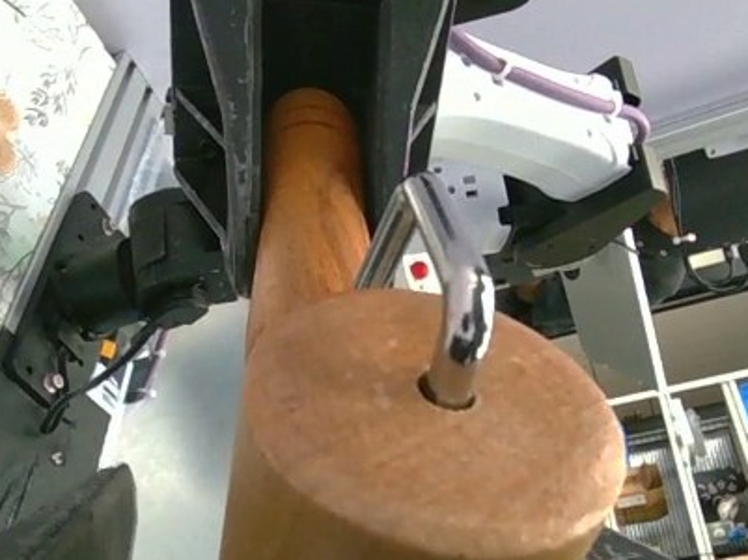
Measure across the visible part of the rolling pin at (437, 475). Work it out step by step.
Real size: about 3.7 cm
Endpoints: (234, 452), (614, 496)
Size in pixels = sqrt((614 - 234)^2 + (496 - 452)^2) = 383 px
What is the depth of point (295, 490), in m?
0.07
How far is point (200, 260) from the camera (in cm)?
53.5
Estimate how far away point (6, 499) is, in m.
0.52
